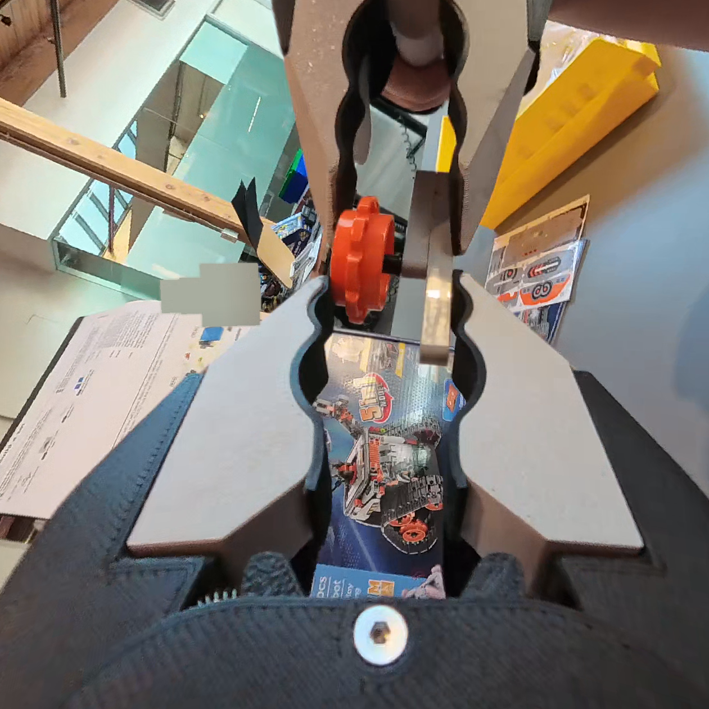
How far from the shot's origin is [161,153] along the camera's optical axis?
4.844 meters

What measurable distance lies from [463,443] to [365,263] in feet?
0.225

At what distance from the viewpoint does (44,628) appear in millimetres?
61

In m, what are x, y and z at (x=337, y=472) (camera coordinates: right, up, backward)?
(-0.013, -0.118, -0.482)

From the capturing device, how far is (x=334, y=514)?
0.464m

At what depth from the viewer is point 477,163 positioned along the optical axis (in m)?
0.128

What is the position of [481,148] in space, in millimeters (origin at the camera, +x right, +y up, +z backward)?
(39, 62, -127)

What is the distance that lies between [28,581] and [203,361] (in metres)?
0.564

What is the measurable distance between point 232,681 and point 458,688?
2.3 cm

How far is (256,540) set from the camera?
7.0 cm

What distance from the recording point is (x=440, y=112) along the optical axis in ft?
3.548

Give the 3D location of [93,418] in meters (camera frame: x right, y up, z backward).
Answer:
(-0.304, -0.070, -0.579)

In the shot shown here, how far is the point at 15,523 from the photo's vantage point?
3.913 meters

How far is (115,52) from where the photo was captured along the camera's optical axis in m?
4.879

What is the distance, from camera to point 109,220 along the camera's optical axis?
438.2 centimetres

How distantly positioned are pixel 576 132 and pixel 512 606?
556 mm
